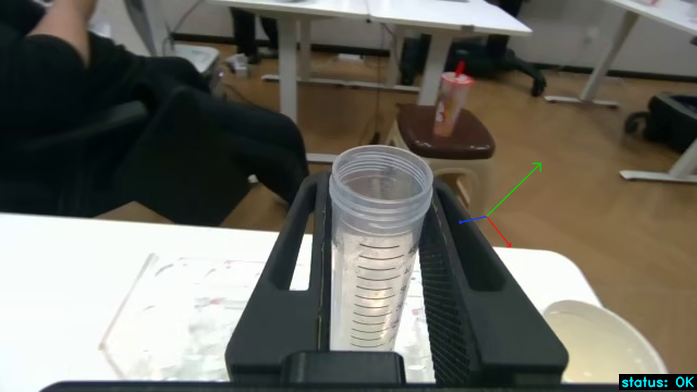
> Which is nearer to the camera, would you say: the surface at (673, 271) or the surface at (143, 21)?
The surface at (673, 271) is closer.
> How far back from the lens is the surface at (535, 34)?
Roughly 2.8 m from the viewpoint.
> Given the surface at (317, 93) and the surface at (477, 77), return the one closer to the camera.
The surface at (317, 93) is nearer.
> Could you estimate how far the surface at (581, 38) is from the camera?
Maybe 2.9 m.
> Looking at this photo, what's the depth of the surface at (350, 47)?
I'd estimate 3.0 m.
